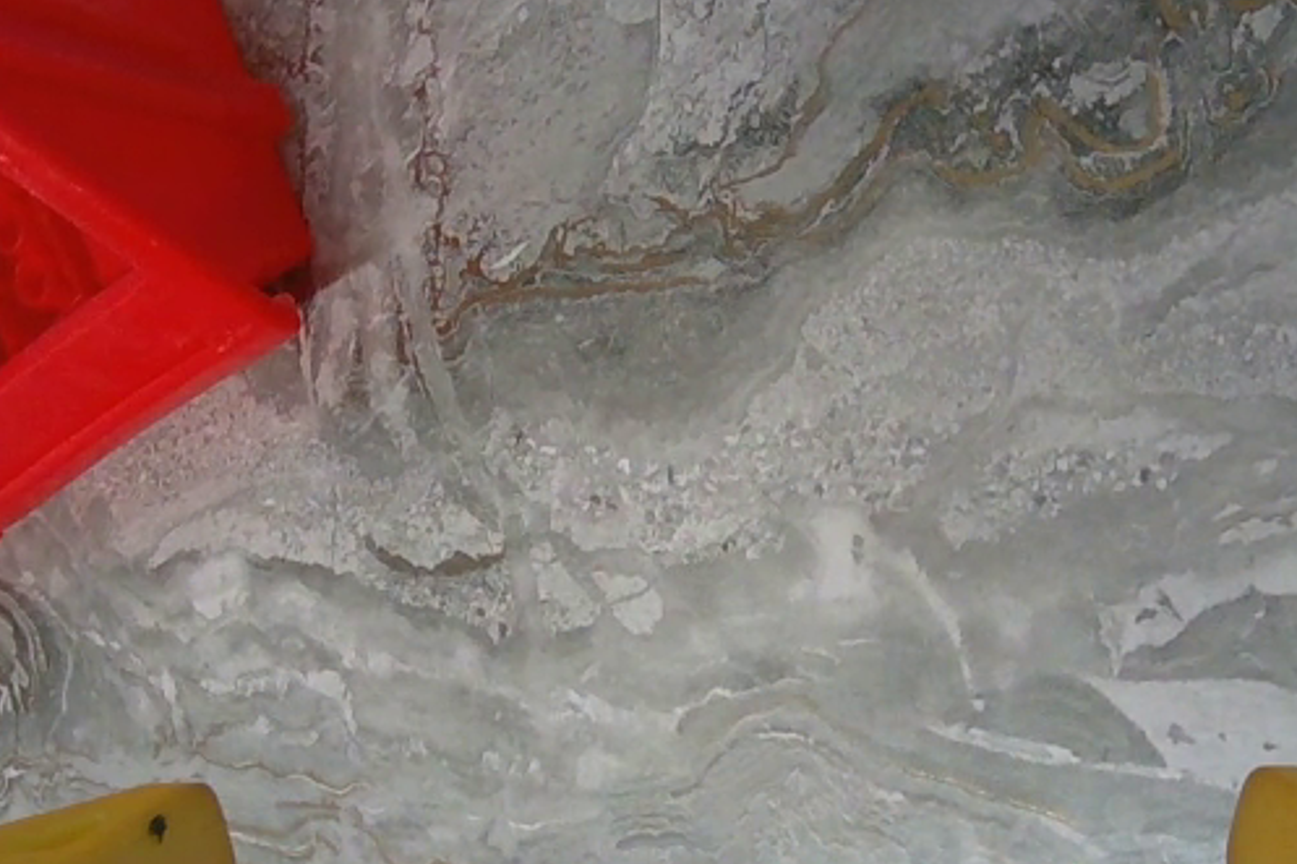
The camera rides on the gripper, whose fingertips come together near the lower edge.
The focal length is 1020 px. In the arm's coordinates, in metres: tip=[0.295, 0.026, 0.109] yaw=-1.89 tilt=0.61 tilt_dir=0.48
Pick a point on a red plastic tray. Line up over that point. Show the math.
Red plastic tray: at (95, 231)
Spot straight below the gripper: (971, 621)
Offset right in the picture ≈ -0.143 m
Offset up in the picture ≈ 0.073 m
Picture right, in the arm's axes = (cos(yaw), sin(yaw)) = (cos(-1.89), sin(-1.89)) = (-0.314, -0.949)
Picture up, in the arm's axes = (-sin(yaw), cos(yaw)) = (0.949, -0.314)
Move = offset right × picture right + offset up × picture up = -0.143 × (-0.314, -0.949) + 0.073 × (0.949, -0.314) = (0.114, 0.113) m
Goal = tip + move = (0.295, 0.026) + (0.114, 0.113) = (0.409, 0.139) m
Length of the move = √(0.114² + 0.113²) = 0.161 m
Already lined up (within 0.02 m)? 0.161 ≥ 0.02, so no
